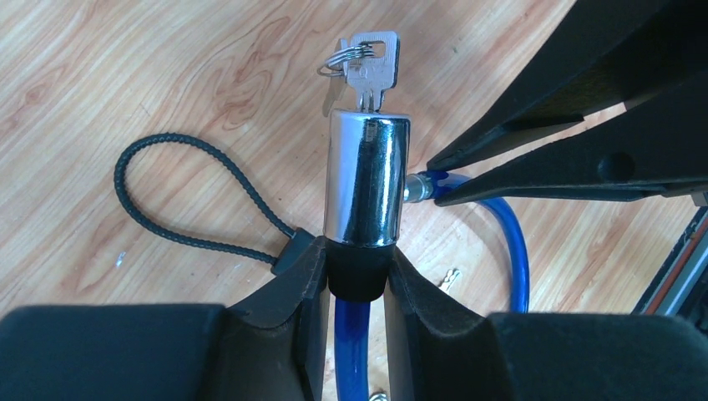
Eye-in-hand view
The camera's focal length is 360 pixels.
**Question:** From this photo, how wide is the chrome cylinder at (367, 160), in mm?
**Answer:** The span of the chrome cylinder at (367, 160) from edge to edge is 23 millimetres.

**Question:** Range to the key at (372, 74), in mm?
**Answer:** The distance from the camera to the key at (372, 74) is 107 millimetres.

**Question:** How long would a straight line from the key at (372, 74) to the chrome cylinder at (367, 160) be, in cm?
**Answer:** From the key at (372, 74) to the chrome cylinder at (367, 160) it is 2.7 centimetres.

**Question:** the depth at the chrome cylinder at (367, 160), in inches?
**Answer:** Seen from the camera, the chrome cylinder at (367, 160) lies at a depth of 4.0 inches.

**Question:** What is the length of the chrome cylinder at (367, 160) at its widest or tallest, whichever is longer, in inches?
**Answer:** The maximum extent of the chrome cylinder at (367, 160) is roughly 1.5 inches.

